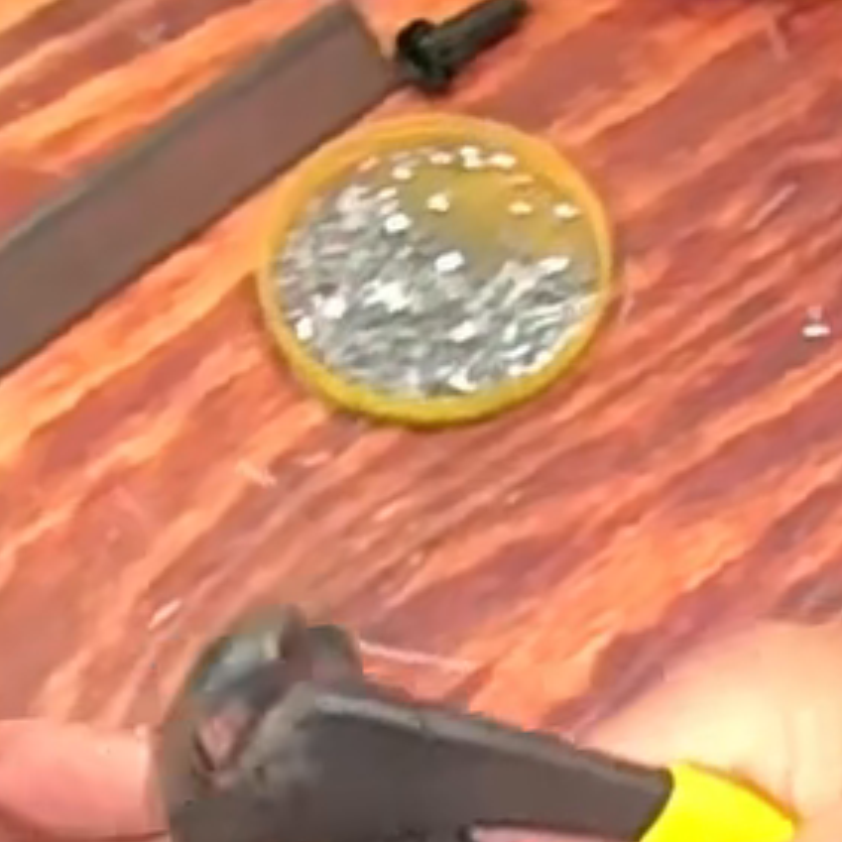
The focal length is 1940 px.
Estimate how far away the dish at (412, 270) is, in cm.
47.5
